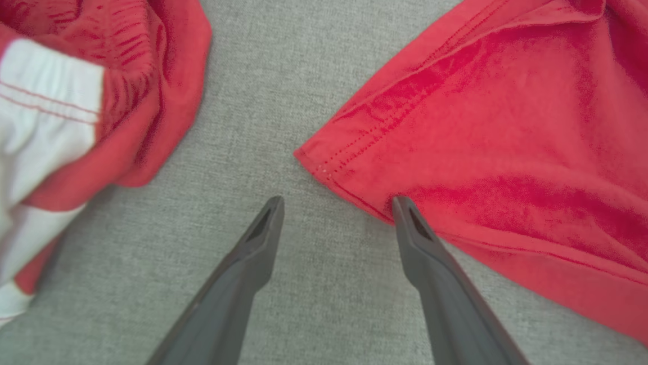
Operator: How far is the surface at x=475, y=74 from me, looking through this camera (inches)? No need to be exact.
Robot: That's 5 inches.
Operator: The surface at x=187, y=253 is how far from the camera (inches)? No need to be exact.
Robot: Roughly 4 inches.
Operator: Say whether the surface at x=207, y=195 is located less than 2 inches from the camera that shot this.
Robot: No.
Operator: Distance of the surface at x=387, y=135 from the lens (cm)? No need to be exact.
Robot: Around 11 centimetres.
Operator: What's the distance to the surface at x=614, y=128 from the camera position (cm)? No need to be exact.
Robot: The camera is 12 centimetres from the surface at x=614, y=128.
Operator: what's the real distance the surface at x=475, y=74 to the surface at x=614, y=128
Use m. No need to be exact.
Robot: roughly 0.07 metres
